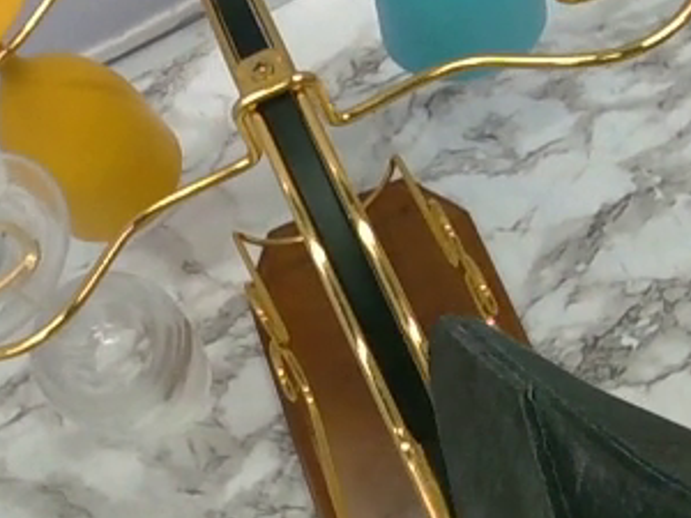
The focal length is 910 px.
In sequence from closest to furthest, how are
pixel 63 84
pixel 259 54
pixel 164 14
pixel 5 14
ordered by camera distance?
pixel 259 54
pixel 5 14
pixel 63 84
pixel 164 14

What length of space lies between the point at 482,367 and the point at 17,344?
0.633 feet

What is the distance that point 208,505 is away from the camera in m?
0.515

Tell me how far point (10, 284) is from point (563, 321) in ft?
1.073

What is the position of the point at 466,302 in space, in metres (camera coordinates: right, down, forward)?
(0.065, 0.024, 0.515)

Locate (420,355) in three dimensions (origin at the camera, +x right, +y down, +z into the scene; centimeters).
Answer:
(1.9, 2.6, 25.0)

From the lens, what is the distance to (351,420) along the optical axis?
0.501m

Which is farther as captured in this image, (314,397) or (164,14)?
(164,14)

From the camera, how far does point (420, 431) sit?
25.3 cm

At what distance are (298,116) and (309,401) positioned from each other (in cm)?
26.9

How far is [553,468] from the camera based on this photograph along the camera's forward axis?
0.344 ft

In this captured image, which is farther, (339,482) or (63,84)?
(339,482)

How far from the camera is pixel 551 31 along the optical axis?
58.0 centimetres

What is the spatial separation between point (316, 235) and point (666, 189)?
13.32 inches

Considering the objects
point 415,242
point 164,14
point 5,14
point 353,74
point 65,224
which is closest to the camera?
point 65,224

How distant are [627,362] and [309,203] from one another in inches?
11.99

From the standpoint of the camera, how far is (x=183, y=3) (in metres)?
0.642

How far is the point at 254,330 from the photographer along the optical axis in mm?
546

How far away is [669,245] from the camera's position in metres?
0.520

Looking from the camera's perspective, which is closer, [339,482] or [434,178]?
[339,482]

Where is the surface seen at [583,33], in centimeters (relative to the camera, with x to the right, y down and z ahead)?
(14.4, -13.9, 57.4)

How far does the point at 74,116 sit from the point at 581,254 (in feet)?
0.950

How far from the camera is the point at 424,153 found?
0.566 m
